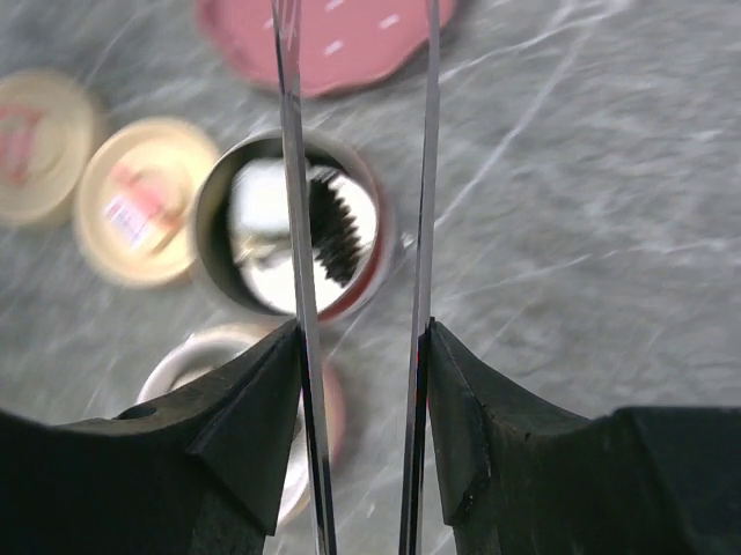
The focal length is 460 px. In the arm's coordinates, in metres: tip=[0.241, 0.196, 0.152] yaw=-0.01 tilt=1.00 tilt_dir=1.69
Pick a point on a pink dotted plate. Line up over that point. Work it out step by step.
Pink dotted plate: at (356, 41)
Spot straight below the gripper: (417, 329)
Offset right in the picture ≈ -0.039 m
Offset up in the picture ≈ 0.193 m
Picture right, in the arm's axes = (cos(yaw), sin(yaw)) = (cos(-0.01), sin(-0.01)) = (1.000, -0.010)
Picture up, in the arm's axes = (-sin(yaw), cos(yaw)) = (0.010, 1.000)
Move = offset right × picture right + offset up × picture up = -0.039 × (1.000, -0.010) + 0.193 × (0.010, 1.000) = (-0.037, 0.193) m
Goal = tip + move = (0.241, 0.196) + (-0.037, 0.193) = (0.204, 0.389) m
Distance to move = √((-0.037)² + 0.193²) = 0.197 m
Already lined up (within 0.02 m)? 0.197 ≥ 0.02, so no
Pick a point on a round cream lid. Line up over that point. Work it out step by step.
Round cream lid: at (142, 179)
Spot straight below the gripper: (417, 329)
Offset right in the picture ≈ -0.187 m
Offset up in the picture ≈ 0.102 m
Picture right, in the arm's axes = (cos(yaw), sin(yaw)) = (cos(-0.01), sin(-0.01)) = (1.000, -0.010)
Picture up, in the arm's axes = (-sin(yaw), cos(yaw)) = (0.010, 1.000)
Move = offset right × picture right + offset up × picture up = -0.187 × (1.000, -0.010) + 0.102 × (0.010, 1.000) = (-0.186, 0.104) m
Goal = tip + move = (0.241, 0.196) + (-0.186, 0.104) = (0.055, 0.300) m
Distance to move = √((-0.186)² + 0.104²) = 0.213 m
Already lined up (within 0.02 m)? 0.213 ≥ 0.02, so no
